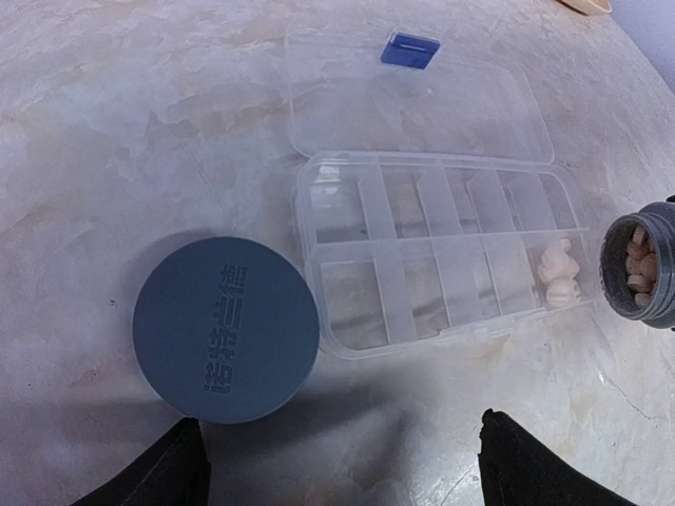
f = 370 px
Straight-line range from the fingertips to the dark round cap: 5 cm.
